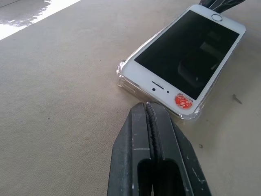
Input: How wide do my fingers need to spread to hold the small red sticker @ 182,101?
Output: Around 1.1 cm across.
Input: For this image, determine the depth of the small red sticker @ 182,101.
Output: 10.3 cm from the camera.
